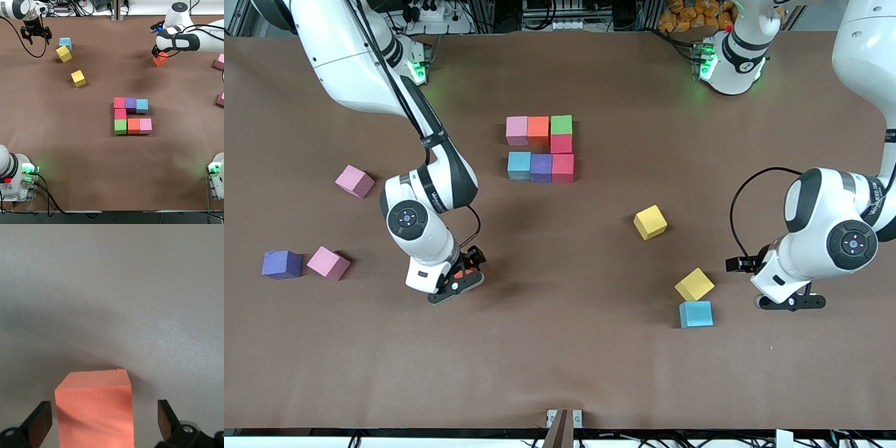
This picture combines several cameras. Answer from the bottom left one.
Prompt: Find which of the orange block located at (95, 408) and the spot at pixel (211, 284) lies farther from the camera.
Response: The spot at pixel (211, 284) is farther.

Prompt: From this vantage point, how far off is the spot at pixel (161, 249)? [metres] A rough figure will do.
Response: Roughly 0.20 m from the viewpoint.

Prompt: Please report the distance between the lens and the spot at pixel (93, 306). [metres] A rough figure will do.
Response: 0.20 m.

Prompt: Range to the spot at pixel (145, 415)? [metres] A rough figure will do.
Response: The spot at pixel (145, 415) sits about 0.20 m away.

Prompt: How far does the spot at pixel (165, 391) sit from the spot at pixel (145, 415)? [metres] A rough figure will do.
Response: 0.04 m

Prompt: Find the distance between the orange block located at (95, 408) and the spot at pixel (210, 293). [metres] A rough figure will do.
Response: Looks like 0.17 m.

